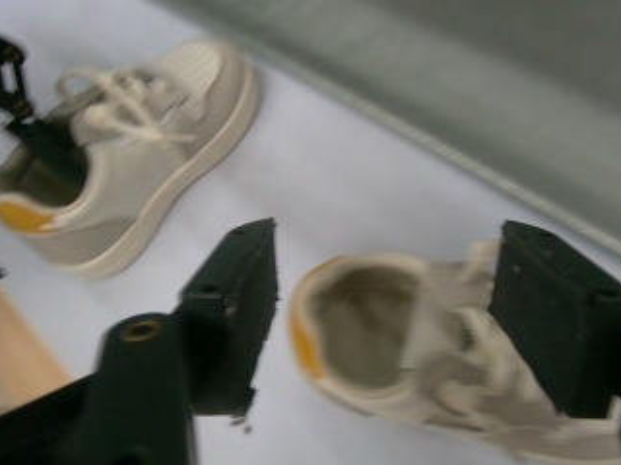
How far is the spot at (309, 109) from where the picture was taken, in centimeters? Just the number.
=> 26.3
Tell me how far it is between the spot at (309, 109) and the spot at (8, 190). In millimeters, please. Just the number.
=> 161
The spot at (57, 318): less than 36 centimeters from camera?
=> Yep.
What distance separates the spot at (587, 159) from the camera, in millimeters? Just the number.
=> 211
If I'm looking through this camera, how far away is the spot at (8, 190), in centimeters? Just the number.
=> 20.5
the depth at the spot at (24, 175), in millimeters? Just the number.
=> 215
